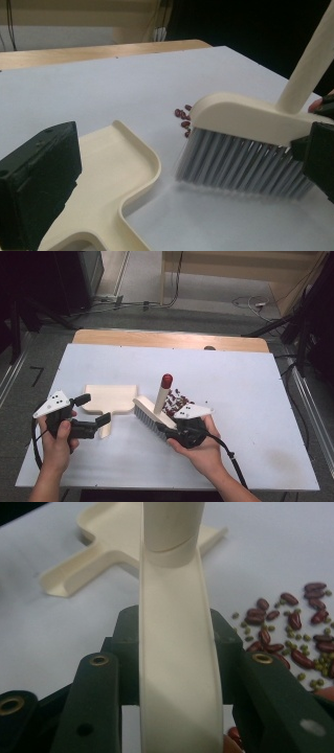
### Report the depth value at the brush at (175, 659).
~7.5 centimeters

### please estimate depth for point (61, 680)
~17.9 centimeters

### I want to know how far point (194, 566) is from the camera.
~9.5 centimeters

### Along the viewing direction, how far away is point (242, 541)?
~25.4 centimeters

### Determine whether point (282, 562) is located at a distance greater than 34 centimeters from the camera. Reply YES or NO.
NO

